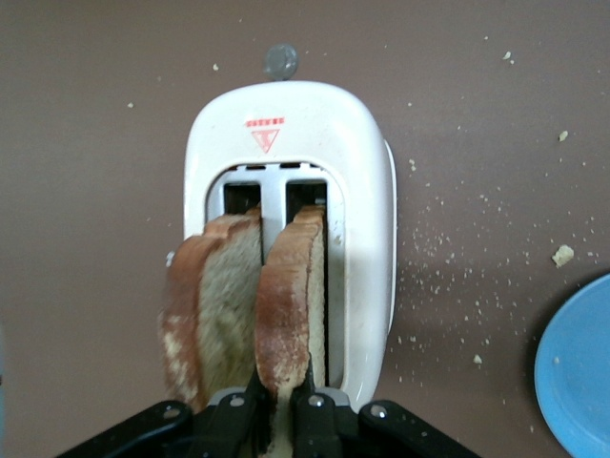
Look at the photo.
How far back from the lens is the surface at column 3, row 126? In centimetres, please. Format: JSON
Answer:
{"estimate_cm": 47.8}
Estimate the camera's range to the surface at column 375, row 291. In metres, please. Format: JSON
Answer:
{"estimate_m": 0.217}
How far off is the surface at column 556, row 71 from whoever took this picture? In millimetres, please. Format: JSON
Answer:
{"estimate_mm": 321}
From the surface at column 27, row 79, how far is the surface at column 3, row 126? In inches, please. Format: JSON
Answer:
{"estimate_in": 2.8}
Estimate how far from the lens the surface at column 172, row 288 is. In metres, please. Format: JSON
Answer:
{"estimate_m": 0.164}
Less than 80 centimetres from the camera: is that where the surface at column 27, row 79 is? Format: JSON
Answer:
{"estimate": true}
